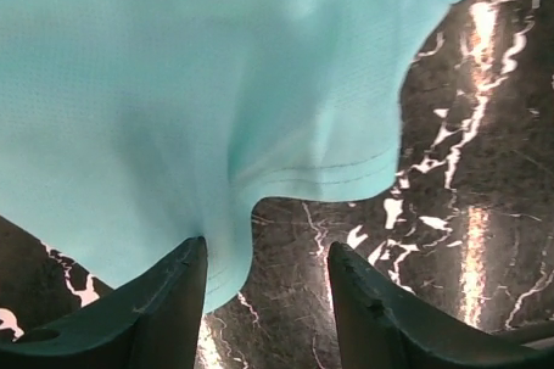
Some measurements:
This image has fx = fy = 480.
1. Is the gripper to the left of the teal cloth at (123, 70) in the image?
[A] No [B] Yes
[A] No
